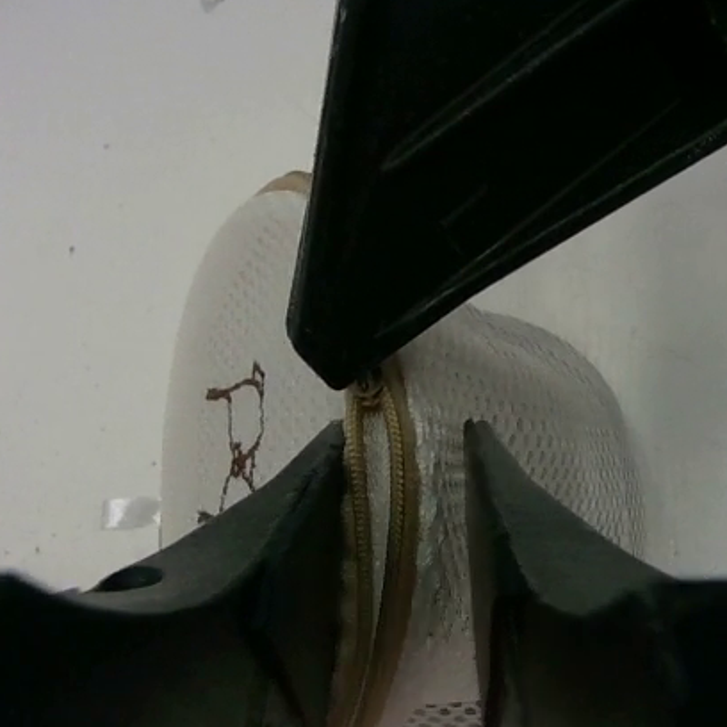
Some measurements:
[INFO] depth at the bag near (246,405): 7.8in
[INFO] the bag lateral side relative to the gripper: Left
